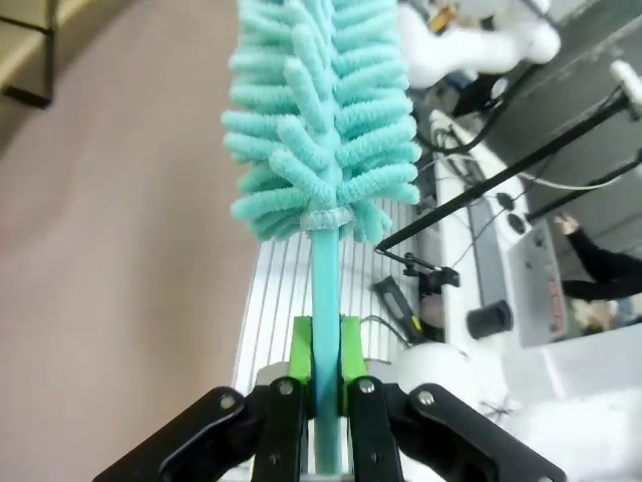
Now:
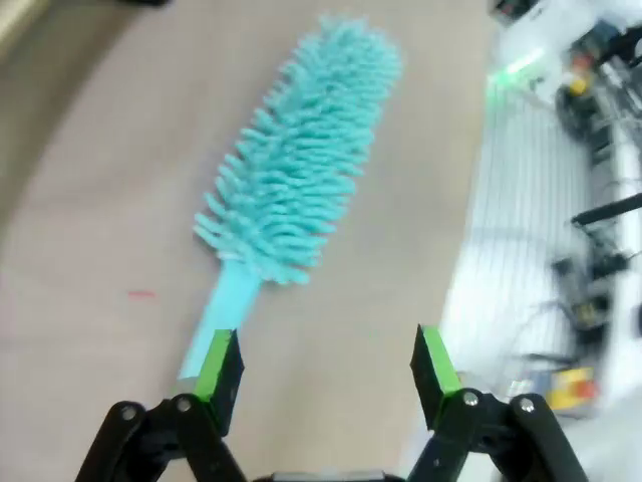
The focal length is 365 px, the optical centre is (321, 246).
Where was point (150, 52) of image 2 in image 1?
[39, 145]
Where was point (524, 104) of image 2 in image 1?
hidden
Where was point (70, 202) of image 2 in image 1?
out of view
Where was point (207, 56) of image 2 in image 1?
[74, 148]
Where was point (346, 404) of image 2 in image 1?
[167, 386]
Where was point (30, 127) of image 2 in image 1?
out of view
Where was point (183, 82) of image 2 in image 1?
[58, 168]
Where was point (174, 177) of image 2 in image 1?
[51, 232]
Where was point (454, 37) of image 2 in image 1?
hidden
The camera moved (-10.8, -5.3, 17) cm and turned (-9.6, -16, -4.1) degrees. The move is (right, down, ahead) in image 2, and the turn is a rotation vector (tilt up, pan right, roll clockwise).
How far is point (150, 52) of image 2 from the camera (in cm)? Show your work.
In image 1: (39, 145)
Lens distortion: too large to triangulate
Estimated depth: about 31.8 cm
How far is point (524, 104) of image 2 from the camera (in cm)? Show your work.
In image 1: hidden, so can't triangulate
Estimated depth: about 69.5 cm
